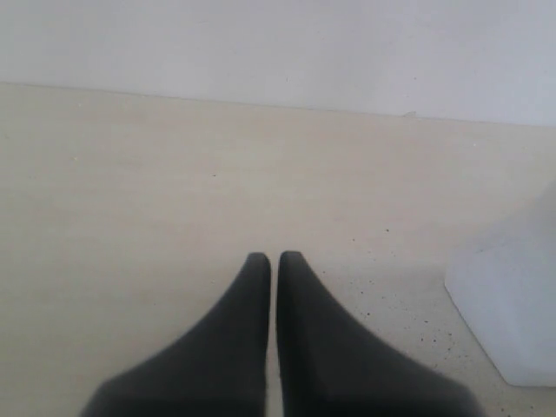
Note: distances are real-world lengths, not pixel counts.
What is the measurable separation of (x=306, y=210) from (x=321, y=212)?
1.7 cm

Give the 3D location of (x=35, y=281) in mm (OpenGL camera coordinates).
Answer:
(-189, -73, -339)

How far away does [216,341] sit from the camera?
0.07 m

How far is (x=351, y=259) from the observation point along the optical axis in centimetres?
40.8

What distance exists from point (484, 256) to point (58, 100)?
56.7 cm

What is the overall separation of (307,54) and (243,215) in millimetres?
318

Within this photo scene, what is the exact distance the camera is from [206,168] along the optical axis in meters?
0.51

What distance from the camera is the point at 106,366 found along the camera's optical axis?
290 millimetres

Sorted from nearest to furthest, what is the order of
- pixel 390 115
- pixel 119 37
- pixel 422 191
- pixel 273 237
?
pixel 273 237
pixel 422 191
pixel 119 37
pixel 390 115

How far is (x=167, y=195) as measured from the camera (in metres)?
0.46

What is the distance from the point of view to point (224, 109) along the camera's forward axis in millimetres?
654

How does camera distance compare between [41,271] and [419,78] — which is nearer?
[41,271]

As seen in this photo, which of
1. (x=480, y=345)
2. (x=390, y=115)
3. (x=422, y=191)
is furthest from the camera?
(x=390, y=115)

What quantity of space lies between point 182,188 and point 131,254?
111 millimetres

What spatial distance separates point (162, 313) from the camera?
1.082ft

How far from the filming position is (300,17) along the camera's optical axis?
2.012ft

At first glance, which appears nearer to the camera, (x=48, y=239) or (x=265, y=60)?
(x=48, y=239)

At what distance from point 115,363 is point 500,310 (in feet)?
0.91

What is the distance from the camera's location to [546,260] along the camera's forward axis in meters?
0.30

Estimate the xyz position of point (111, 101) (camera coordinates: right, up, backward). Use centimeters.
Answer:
(-23.9, 12.8, -62.5)

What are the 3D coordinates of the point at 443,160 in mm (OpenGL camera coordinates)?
(237, 41, -609)

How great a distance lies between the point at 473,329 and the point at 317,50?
17.57 inches

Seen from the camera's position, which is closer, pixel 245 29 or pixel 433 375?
pixel 433 375
